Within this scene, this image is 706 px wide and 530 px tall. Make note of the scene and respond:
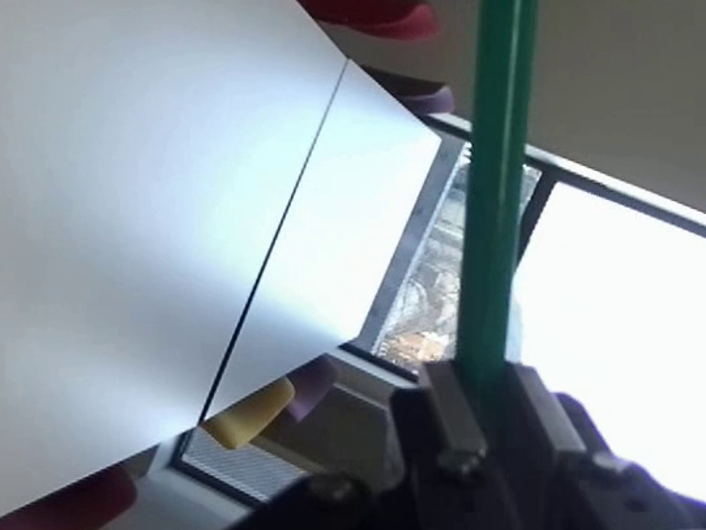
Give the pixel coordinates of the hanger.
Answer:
[505,106]

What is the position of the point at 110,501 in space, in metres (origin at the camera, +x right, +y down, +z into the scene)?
(-0.396, 0.386, 1.417)

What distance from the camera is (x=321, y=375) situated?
297.4 cm

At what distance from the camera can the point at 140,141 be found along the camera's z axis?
1.023m

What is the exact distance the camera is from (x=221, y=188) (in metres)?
1.337

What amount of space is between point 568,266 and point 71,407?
2.869m

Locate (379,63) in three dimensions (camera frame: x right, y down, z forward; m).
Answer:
(0.102, -0.825, 3.731)

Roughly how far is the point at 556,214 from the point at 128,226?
2869mm

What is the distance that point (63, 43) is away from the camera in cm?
80.7

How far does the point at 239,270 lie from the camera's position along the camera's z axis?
1.590m

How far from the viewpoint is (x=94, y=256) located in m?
1.028

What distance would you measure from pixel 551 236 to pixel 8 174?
10.303 ft

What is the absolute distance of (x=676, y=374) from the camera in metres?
3.619

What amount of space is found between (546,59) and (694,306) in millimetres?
1134

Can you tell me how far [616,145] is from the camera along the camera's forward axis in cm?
351.9

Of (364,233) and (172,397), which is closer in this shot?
(172,397)

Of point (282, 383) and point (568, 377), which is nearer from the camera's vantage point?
point (282, 383)

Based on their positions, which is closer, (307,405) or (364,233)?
(364,233)
